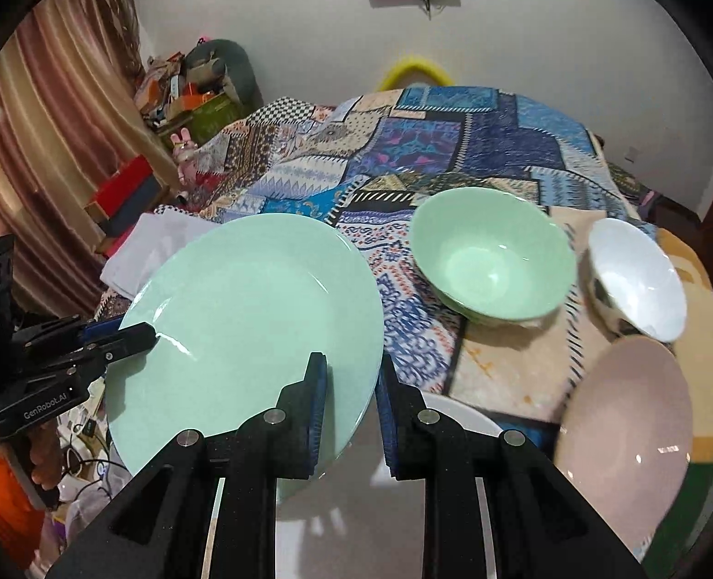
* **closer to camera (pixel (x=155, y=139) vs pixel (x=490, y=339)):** Pixel (x=490, y=339).
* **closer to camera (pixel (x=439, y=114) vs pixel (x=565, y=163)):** Pixel (x=565, y=163).
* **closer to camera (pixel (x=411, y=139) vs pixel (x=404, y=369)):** Pixel (x=404, y=369).
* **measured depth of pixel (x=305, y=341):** 13.7 centimetres.
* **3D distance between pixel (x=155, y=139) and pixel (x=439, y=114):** 152.4 centimetres.
